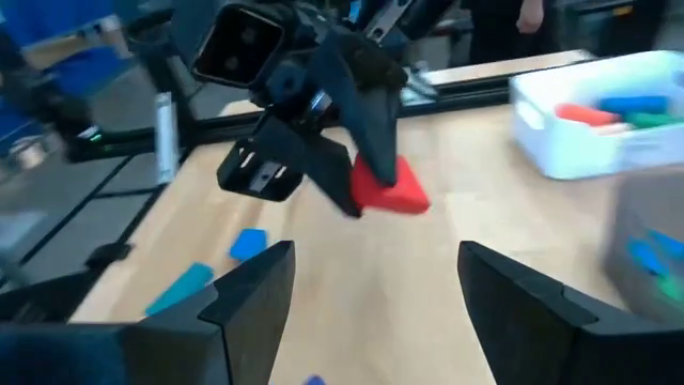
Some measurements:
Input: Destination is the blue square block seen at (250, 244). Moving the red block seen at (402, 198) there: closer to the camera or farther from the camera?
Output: Farther
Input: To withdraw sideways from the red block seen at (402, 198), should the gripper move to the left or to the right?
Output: Left
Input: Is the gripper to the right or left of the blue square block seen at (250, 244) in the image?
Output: Right
